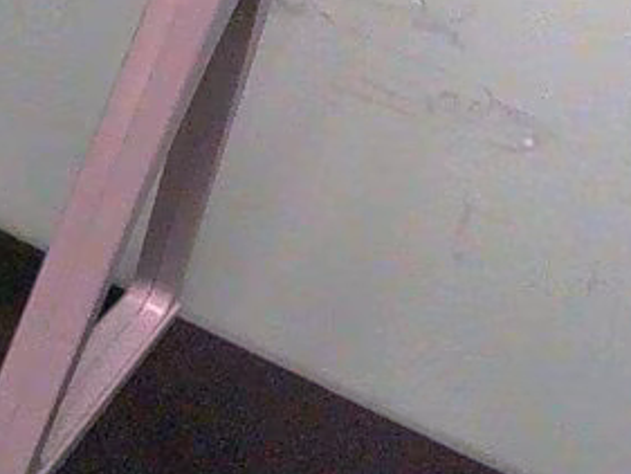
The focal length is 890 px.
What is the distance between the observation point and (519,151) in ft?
1.286

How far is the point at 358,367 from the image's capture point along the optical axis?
1.450ft

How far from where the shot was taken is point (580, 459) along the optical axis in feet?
1.438

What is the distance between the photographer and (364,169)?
40.7 centimetres

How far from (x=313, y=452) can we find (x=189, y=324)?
93mm

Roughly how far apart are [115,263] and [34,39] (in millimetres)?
191

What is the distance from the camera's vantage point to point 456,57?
0.382m

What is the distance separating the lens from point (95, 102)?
1.378 ft

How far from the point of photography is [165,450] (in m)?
0.356

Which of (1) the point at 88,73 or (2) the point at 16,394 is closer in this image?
(2) the point at 16,394

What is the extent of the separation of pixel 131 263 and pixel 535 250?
0.190 metres

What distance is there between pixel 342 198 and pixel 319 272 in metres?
0.039

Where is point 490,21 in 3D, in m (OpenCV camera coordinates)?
(0.072, -0.090, 0.375)

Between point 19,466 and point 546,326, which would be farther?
point 546,326

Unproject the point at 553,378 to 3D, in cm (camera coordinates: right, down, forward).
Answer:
(11.0, 6.6, 42.6)

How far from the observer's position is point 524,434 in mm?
439

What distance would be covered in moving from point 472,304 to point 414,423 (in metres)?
0.071

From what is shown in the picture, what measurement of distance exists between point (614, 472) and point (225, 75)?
0.269 m

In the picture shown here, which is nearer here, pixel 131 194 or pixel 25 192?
pixel 131 194

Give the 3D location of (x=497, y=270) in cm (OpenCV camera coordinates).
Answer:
(8.2, 1.5, 41.2)

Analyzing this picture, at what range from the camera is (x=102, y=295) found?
0.896 ft
